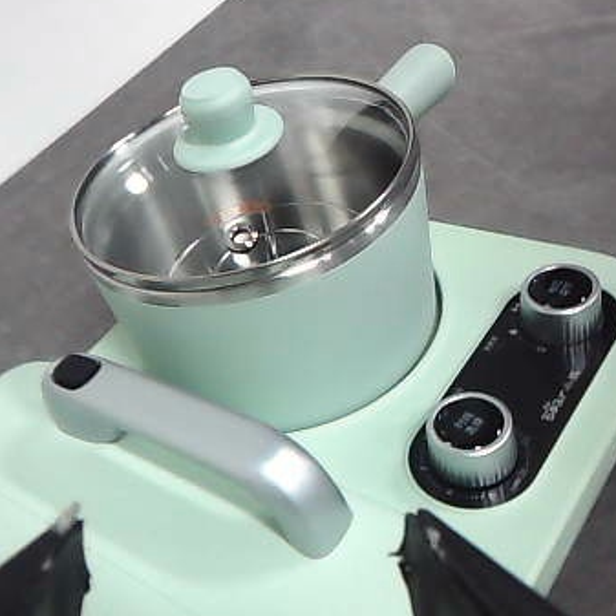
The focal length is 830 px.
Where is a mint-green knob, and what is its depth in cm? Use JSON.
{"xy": [227, 130], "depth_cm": 34.5}
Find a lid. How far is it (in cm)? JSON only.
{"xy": [256, 185], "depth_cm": 37.7}
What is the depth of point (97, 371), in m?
0.328
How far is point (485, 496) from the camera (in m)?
0.317
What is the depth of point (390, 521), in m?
0.286
